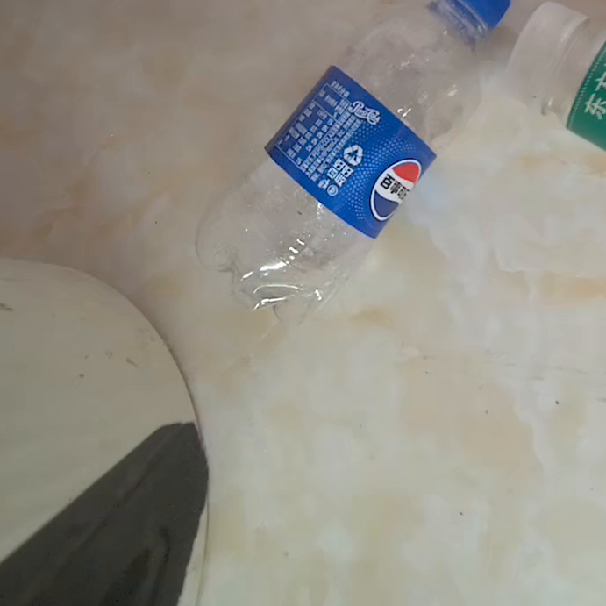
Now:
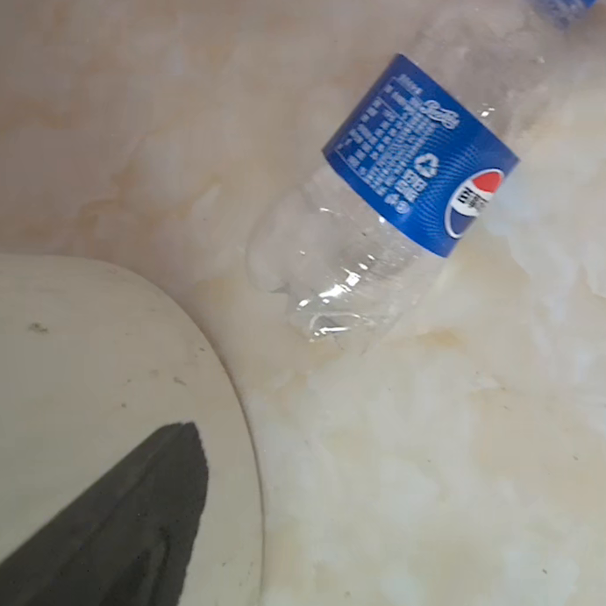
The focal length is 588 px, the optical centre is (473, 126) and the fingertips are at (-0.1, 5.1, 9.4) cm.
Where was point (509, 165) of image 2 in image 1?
[427, 158]
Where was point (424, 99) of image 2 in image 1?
[351, 100]
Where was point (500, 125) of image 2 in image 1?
[416, 123]
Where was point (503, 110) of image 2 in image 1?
[419, 110]
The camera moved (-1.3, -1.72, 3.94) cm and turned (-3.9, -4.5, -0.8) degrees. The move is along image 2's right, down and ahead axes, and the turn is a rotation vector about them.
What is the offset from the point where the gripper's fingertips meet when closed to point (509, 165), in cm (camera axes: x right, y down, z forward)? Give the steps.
In image 1: (427, 158)
Lens distortion: small
Corrected for the turn = (427, 158) rotated by (3.9, 4.5, 0.8) degrees = (473, 118)
Shift in y = 118 - 165 = -47 px
Pixels from centre = 118 - 126 = -8 px
Depth = (focal length × move down - pixels from centre × move ahead) / shift = (588 × (-1.72) - (-8) × 3.94) / (-47) = (-1011.36 - (-31.52)) / (-47) = -979.84 / (-47) = 20.8 cm
Right of the camera = (x - centre x) × depth / focal length = (509 - 473) × 20.8 / 588 = 1.3 cm
Down from the camera = (y - centre y) × depth / focal length = (165 - 126) × 20.8 / 588 = 1.4 cm
Offset = (right, down, depth) - fingertips = (1.3, 1.4, 20.8) - (-0.1, 5.1, 9.4) = (1.4, -3.7, 11.4) cm
Would closing now pinch that exact spot? no
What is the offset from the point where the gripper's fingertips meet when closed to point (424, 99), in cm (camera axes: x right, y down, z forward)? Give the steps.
In image 1: (351, 100)
Lens distortion: small
Corrected for the turn = (351, 100) rotated by (3.9, 4.5, 0.8) degrees = (399, 59)
Shift in y = 59 - 99 = -40 px
Pixels from centre = 59 - 126 = -67 px
Depth = (focal length × move down - pixels from centre × move ahead) / shift = (588 × (-1.72) - (-67) × 3.94) / (-40) = (-1011.36 - (-263.98)) / (-40) = -747.38 / (-40) = 18.7 cm
Right of the camera = (x - centre x) × depth / focal length = (424 - 473) × 18.7 / 588 = -1.6 cm
Down from the camera = (y - centre y) × depth / focal length = (99 - 126) × 18.7 / 588 = -0.9 cm
Offset = (right, down, depth) - fingertips = (-1.6, -0.9, 18.7) - (-0.1, 5.1, 9.4) = (-1.5, -6.0, 9.3) cm
Would closing now pinch that exact spot? no
